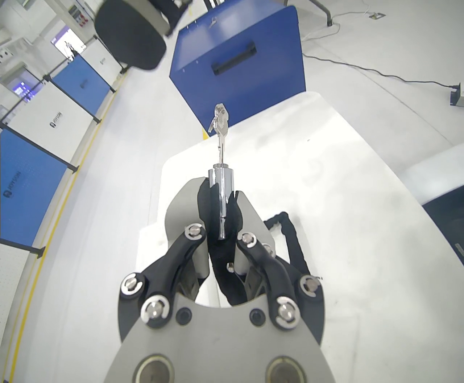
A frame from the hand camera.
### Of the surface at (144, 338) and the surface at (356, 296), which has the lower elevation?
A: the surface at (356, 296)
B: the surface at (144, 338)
A: the surface at (356, 296)

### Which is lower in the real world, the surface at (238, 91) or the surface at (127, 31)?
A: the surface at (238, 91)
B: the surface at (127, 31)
A: the surface at (238, 91)

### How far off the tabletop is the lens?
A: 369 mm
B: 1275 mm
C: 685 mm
A: 369 mm

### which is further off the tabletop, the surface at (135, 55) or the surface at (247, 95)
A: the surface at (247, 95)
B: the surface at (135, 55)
B: the surface at (135, 55)

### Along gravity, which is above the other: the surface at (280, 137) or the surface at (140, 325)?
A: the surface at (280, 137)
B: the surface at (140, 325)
B: the surface at (140, 325)

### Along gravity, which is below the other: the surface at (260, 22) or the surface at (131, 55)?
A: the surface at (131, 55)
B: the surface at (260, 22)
B: the surface at (260, 22)

